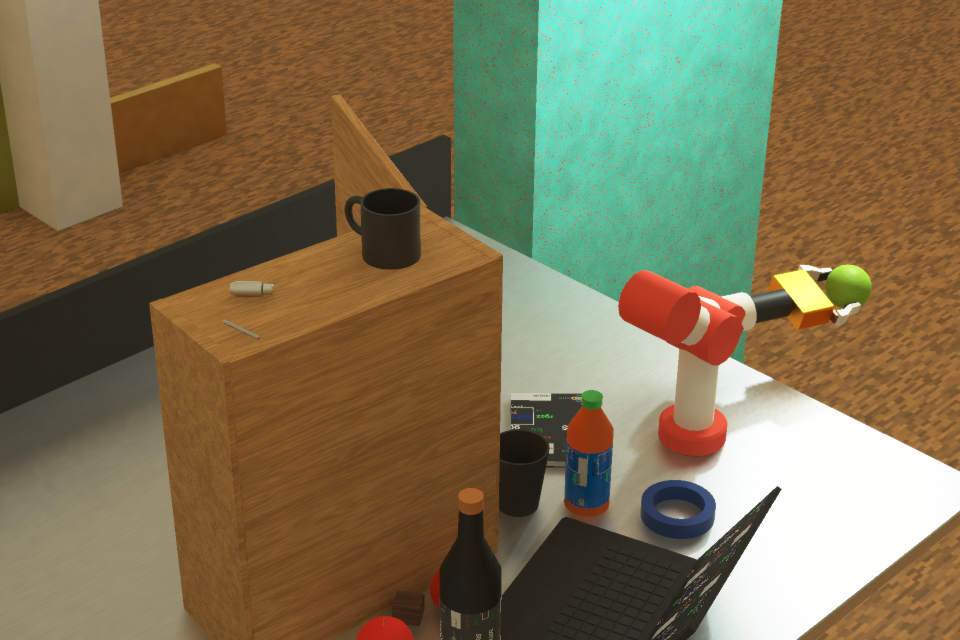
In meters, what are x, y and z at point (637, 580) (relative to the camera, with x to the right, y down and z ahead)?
(0.216, 0.357, 2.261)

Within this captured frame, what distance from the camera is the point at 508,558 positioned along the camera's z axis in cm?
231.9

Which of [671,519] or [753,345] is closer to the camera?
[671,519]

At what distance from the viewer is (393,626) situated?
2.098 metres

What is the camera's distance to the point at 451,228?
7.015ft

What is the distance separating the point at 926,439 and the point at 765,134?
85.2 centimetres

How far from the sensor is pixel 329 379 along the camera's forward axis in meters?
1.973

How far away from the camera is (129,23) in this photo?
623.3cm

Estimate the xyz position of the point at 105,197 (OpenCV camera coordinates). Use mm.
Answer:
(-1112, -364, 4903)

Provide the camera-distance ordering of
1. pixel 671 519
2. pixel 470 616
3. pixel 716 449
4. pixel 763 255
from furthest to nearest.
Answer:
pixel 763 255 → pixel 716 449 → pixel 671 519 → pixel 470 616

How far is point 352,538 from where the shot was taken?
2119 mm

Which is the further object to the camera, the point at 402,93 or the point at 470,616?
the point at 402,93

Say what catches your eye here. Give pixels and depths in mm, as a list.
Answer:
- plug [251, 289]: 1976 mm
- mug [388, 227]: 2015 mm

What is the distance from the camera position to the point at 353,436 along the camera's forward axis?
204.1 cm

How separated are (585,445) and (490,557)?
1.275 feet

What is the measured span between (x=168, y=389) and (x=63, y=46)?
9.285ft

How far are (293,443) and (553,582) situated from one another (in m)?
0.476

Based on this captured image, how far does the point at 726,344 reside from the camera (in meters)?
2.448
